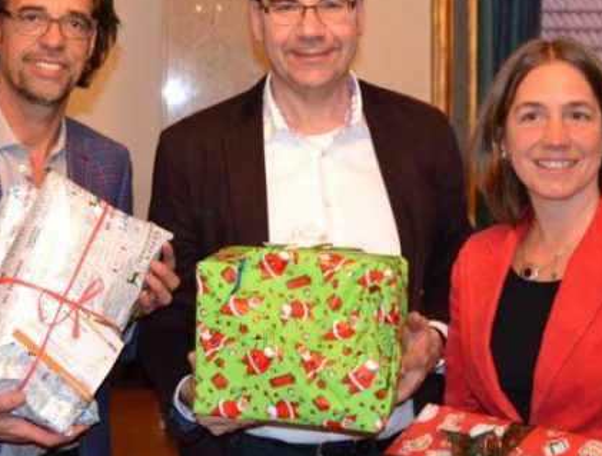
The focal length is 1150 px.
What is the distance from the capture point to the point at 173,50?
386cm

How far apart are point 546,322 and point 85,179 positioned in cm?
84

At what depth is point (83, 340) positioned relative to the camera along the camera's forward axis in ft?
5.42

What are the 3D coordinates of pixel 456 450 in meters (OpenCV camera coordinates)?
(0.22, 0.32, 1.64)

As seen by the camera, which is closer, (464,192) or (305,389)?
(305,389)

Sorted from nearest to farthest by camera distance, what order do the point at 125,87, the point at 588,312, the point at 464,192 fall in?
the point at 588,312, the point at 464,192, the point at 125,87

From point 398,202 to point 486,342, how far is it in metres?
0.33

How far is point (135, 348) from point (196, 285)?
13.4 inches

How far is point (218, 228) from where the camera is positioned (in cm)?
192

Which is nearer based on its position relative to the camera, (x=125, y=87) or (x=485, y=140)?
(x=485, y=140)

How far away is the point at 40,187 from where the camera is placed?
1732mm

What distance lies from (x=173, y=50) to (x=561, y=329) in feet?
8.07

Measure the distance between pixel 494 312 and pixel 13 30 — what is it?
0.92m

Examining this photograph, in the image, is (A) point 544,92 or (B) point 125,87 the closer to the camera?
(A) point 544,92

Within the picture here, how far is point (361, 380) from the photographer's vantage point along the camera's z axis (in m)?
1.65

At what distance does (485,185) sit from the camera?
6.36 feet

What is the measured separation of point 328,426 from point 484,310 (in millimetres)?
307

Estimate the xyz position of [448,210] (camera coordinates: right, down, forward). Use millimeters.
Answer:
(263, -30, 2055)

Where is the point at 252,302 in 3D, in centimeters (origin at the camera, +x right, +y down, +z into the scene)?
(-7, 11, 167)

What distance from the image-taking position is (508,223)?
1.91m

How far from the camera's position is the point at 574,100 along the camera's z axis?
5.74 ft

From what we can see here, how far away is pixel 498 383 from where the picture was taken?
1713 mm

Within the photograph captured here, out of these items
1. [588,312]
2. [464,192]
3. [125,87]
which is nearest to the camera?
[588,312]
